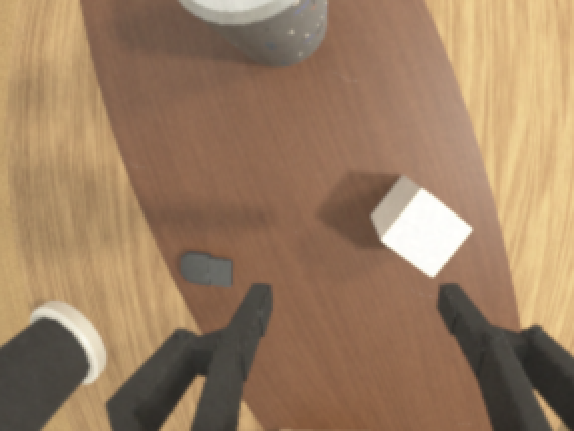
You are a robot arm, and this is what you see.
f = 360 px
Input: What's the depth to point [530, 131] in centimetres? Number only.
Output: 22.5
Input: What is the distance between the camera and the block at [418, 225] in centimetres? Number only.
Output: 19.8
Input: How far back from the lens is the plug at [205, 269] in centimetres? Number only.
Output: 26.9
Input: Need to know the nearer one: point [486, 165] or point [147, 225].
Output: point [486, 165]
